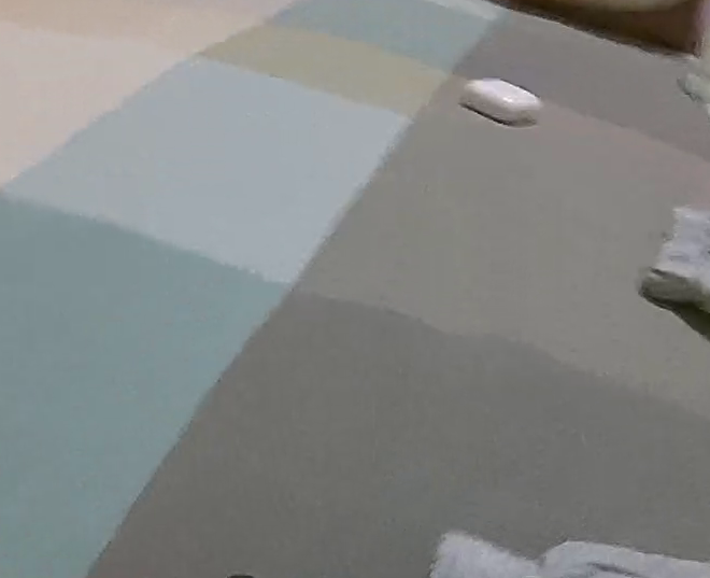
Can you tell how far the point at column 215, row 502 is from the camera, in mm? 256 mm.
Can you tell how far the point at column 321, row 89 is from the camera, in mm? 568 mm.
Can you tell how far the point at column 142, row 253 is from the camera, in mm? 367 mm.
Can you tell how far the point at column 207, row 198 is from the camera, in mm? 418 mm.
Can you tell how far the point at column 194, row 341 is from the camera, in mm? 322 mm.
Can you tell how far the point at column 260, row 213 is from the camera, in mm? 411 mm.
